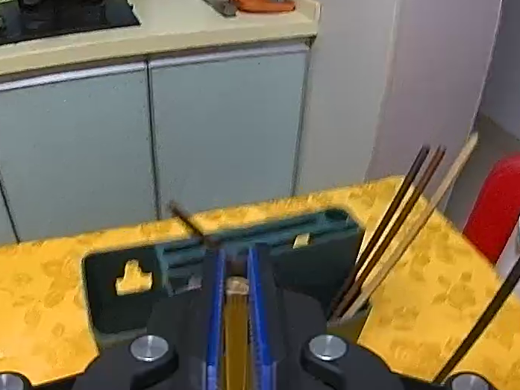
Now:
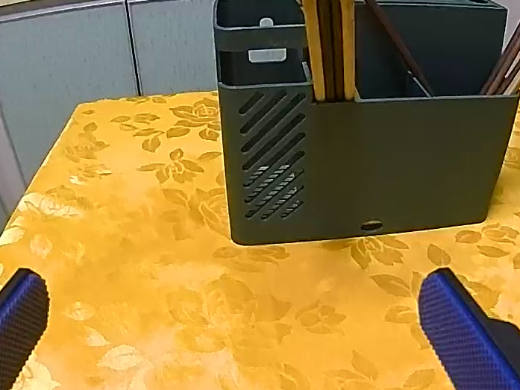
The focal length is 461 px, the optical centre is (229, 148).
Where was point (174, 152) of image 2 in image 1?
[55, 327]
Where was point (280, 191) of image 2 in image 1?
out of view
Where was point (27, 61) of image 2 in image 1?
out of view
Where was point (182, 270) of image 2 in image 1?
out of view
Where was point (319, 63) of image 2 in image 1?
hidden
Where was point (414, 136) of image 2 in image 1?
hidden
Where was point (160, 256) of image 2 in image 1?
out of view
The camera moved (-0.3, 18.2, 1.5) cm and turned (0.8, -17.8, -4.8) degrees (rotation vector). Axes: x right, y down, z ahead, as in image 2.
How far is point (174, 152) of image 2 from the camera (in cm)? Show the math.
Match in image 1: (55, 327)
Lens distortion: too large to triangulate
Estimated depth ≈ 45.7 cm
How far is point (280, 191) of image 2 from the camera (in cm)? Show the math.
Match in image 1: out of view, so can't triangulate
Estimated depth ≈ 31.1 cm
